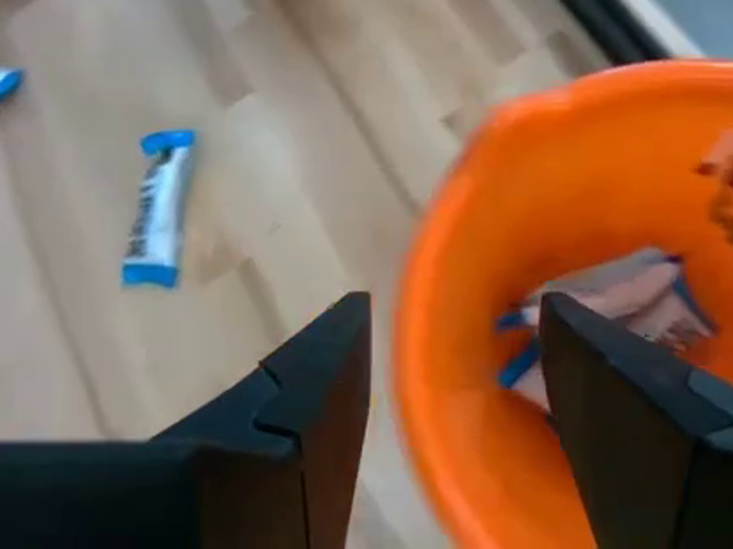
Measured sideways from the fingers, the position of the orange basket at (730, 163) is 102 mm to the right.
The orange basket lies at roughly 205 mm from the camera.
